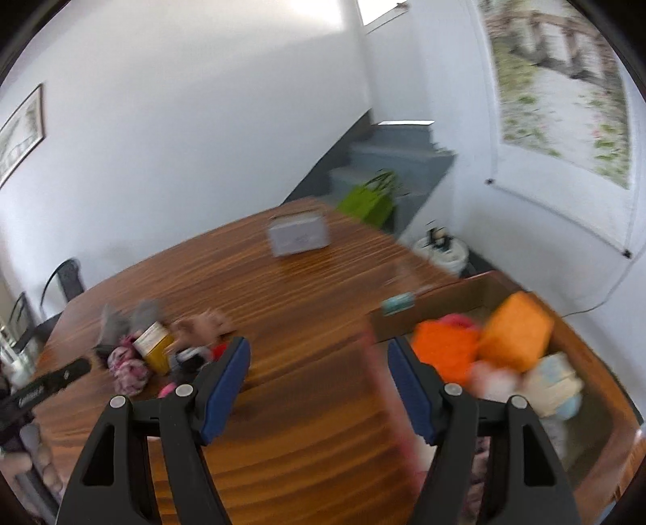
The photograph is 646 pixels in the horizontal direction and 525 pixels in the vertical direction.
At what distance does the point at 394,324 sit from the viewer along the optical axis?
0.802 ft

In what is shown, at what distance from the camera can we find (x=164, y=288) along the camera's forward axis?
0.453 meters

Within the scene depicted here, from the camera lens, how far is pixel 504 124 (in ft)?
2.249

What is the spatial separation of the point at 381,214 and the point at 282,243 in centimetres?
81.5

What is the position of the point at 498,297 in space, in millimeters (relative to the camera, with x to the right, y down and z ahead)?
(212, 26, 234)

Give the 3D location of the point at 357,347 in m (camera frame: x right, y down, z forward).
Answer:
(0.045, 0.080, 0.266)

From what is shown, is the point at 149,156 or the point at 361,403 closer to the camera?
the point at 361,403

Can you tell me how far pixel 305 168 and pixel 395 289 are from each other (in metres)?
1.681

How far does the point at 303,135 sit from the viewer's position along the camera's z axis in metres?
1.634

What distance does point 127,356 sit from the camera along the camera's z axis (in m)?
0.245

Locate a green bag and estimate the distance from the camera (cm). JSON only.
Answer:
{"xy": [369, 202], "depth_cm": 113.4}

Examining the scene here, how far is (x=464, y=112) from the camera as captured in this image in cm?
86.9

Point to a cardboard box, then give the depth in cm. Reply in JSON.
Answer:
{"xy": [477, 289], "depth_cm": 24.4}

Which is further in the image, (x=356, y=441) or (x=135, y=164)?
(x=135, y=164)

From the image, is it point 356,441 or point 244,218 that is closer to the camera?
point 356,441

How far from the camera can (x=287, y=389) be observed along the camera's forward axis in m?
0.235

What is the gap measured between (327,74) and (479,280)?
1.927 m

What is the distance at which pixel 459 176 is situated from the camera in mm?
1110

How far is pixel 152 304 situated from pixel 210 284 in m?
0.123
